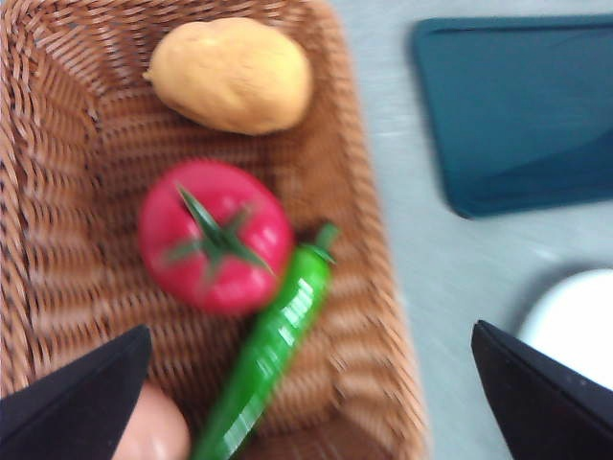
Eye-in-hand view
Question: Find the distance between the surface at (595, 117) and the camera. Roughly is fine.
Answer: 36 centimetres

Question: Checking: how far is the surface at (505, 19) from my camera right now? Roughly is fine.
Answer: 37 centimetres

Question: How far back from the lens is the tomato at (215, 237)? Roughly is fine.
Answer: 22 centimetres

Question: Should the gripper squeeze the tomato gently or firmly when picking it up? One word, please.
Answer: Gently

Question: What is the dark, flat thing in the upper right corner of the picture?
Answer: It looks like a dark teal rectangular tray.

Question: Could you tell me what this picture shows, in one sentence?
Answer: A brown woven basket holding a red tomato, a long green pepper-like item and other rounded produce sits on a grey surface, near a dark tray and a white round object, with dark gripper fingers at the lower corners.

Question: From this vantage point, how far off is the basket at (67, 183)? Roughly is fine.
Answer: 25 centimetres

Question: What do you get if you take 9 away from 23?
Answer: It's 14.

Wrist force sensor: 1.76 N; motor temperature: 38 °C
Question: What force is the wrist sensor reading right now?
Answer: 1.76 N

